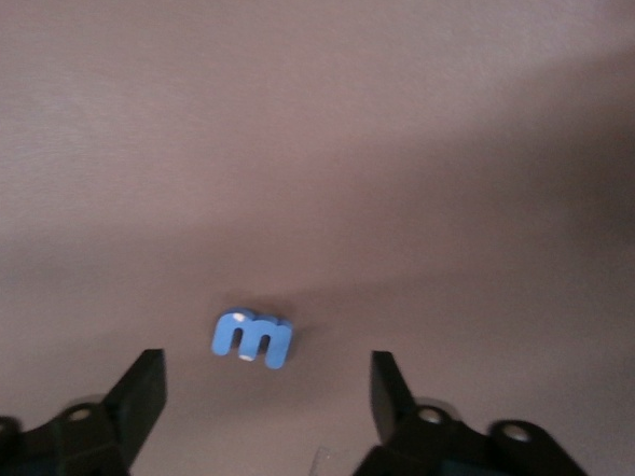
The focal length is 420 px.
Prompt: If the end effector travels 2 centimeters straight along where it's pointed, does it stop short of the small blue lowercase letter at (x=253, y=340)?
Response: yes

